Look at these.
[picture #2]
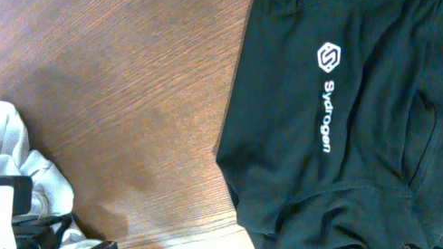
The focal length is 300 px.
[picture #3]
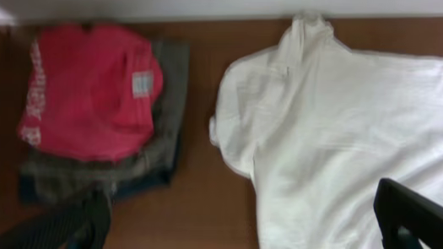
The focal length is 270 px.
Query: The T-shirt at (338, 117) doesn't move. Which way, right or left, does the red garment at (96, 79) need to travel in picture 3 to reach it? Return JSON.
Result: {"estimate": "right"}
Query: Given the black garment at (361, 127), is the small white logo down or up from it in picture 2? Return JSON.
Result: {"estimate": "up"}
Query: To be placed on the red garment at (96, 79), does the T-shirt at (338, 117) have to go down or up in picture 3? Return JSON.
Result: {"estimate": "up"}
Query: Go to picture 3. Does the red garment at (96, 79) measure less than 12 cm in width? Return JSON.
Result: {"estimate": false}
